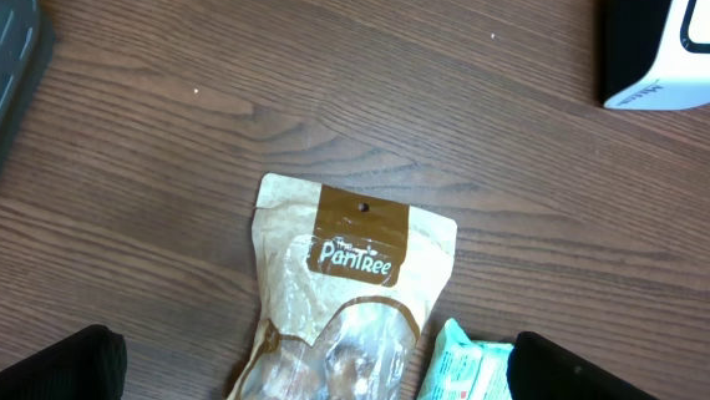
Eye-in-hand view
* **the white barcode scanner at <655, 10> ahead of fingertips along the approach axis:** 24.0 cm.
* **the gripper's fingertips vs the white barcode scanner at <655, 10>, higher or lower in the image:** Lower.
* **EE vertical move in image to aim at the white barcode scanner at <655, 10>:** Up.
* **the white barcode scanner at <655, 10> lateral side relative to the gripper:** Right.
